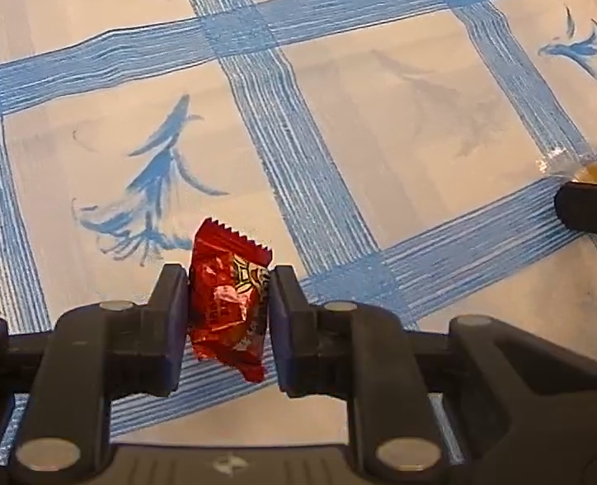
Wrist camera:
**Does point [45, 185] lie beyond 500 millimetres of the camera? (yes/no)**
No

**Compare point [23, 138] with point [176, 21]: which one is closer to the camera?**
point [23, 138]

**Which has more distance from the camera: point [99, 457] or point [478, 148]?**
point [478, 148]

